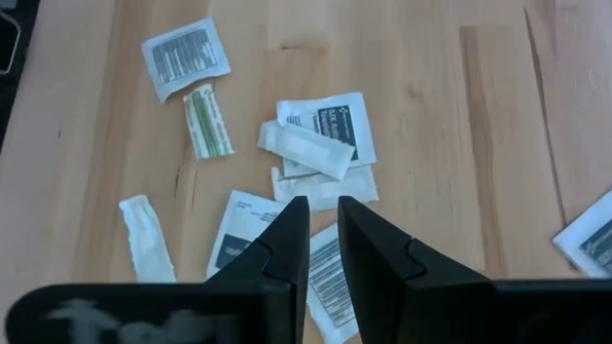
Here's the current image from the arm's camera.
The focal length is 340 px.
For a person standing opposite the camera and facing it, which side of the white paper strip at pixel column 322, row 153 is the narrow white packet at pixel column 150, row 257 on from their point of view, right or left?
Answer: Right.
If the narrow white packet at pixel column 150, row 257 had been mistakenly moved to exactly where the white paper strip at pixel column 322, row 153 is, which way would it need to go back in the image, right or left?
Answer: Left.
